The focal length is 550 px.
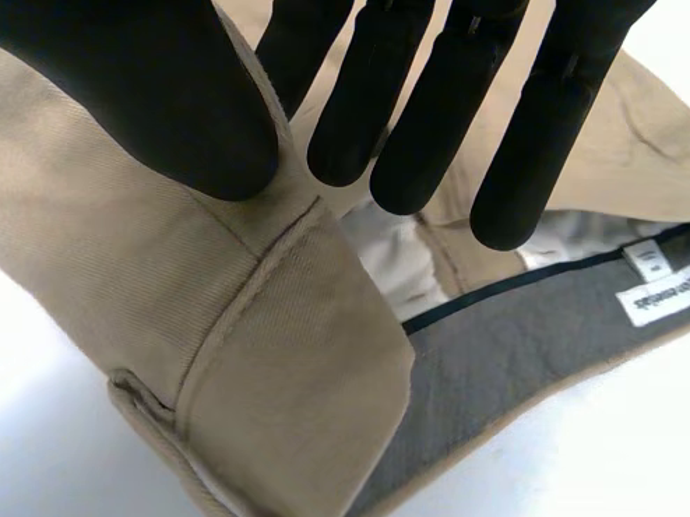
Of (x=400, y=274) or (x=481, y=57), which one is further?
(x=400, y=274)

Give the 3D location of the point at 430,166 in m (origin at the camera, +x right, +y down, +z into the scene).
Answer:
(0.020, -0.021, 0.128)

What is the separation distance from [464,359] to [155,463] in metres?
0.114

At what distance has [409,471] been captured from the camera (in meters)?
0.182

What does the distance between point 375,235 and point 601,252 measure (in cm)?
12.0

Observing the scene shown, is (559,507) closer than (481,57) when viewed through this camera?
No

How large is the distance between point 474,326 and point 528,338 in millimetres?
26

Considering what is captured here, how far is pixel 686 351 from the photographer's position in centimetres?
25.9

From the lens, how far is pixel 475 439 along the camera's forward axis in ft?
0.644

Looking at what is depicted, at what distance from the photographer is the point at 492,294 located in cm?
23.2

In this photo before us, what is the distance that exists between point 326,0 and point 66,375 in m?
0.128

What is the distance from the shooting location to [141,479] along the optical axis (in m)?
0.155

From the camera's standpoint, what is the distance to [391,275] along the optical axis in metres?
0.218

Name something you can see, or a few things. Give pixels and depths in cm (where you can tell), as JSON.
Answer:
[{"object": "white label", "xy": [678, 289], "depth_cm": 26.8}, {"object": "outer fabric", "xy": [71, 250]}]

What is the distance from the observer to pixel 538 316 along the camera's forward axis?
236mm

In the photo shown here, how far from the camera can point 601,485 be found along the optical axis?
207 mm

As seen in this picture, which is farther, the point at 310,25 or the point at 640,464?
the point at 640,464

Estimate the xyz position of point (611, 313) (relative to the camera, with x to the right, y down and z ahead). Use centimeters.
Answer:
(11.9, 2.5, 25.0)
